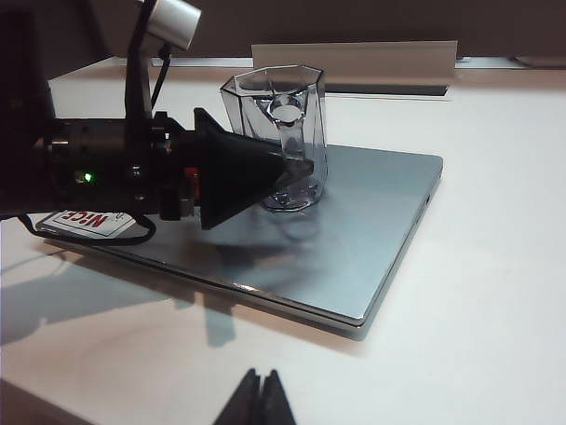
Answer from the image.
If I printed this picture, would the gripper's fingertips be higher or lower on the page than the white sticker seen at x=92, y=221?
In the picture, the gripper's fingertips appear lower than the white sticker seen at x=92, y=221.
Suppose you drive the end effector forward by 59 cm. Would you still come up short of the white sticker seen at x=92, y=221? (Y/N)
N
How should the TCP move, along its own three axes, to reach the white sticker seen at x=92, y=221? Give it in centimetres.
Using the gripper's own axes, the move from the fingertips to the white sticker seen at x=92, y=221 is 18.8 cm to the left, 11.9 cm down and 26.3 cm forward.
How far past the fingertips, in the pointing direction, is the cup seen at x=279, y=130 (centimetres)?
22.8 cm along the approach axis.
